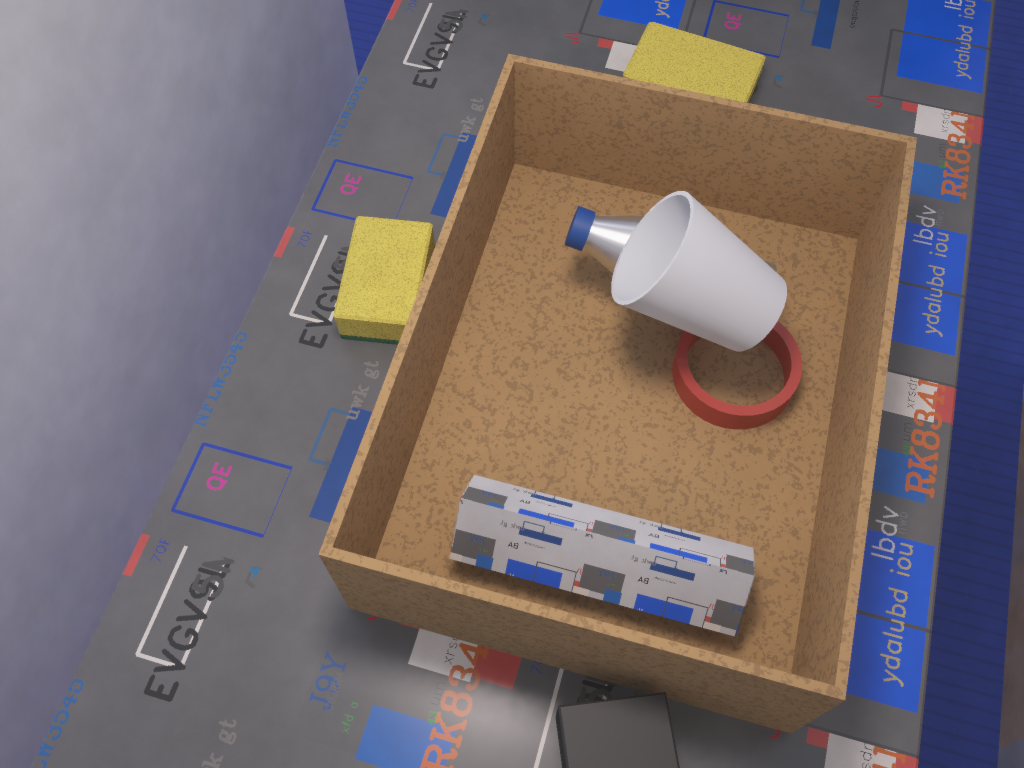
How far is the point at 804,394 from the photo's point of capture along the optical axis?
756 millimetres

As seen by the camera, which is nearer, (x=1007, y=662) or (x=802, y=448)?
(x=802, y=448)

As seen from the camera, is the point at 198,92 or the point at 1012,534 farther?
the point at 1012,534

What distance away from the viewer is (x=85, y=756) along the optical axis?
2.116 ft

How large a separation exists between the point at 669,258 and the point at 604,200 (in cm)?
15.4

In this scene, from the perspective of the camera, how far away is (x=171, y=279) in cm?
100.3

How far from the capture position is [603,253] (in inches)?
28.44

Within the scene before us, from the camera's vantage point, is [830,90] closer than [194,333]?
Yes

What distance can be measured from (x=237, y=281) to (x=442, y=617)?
64.3cm

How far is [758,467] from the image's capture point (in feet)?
2.394

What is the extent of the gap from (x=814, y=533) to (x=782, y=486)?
4.1 cm

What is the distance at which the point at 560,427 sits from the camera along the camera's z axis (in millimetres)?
745

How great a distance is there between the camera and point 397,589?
60.2 cm

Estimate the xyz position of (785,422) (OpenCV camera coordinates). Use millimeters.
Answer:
(201, 28, 746)

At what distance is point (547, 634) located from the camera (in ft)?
1.959

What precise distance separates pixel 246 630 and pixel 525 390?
0.851ft

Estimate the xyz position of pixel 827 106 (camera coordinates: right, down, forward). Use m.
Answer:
(0.276, -0.242, 0.887)
